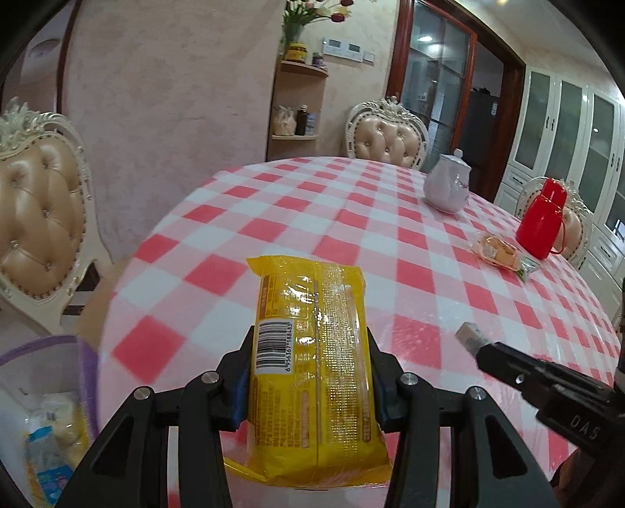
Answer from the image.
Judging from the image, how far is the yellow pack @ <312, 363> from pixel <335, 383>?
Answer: 1.1 cm
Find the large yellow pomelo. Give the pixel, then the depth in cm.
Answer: No large yellow pomelo in this image
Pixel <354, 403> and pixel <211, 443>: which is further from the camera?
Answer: Pixel <354, 403>
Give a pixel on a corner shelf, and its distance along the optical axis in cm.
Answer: <298, 104>, 101.1 cm
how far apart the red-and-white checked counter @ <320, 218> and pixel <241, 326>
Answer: 23.7 cm
